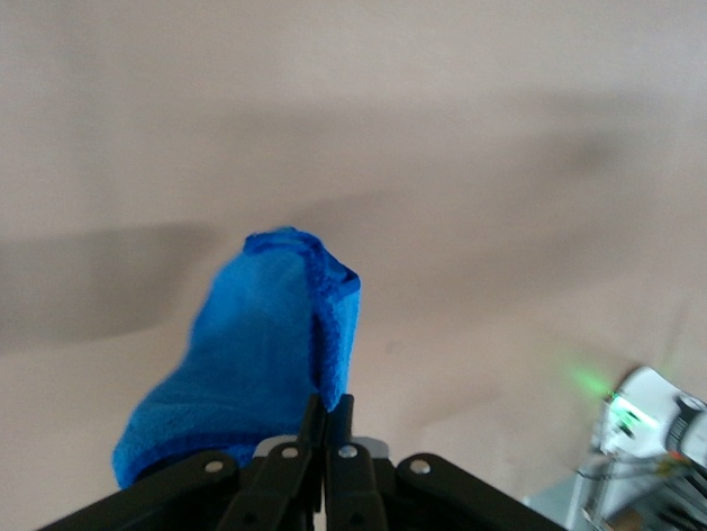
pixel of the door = Not in frame.
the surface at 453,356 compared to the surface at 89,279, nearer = surface at 89,279
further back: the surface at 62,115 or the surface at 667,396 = surface at 667,396
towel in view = Yes.
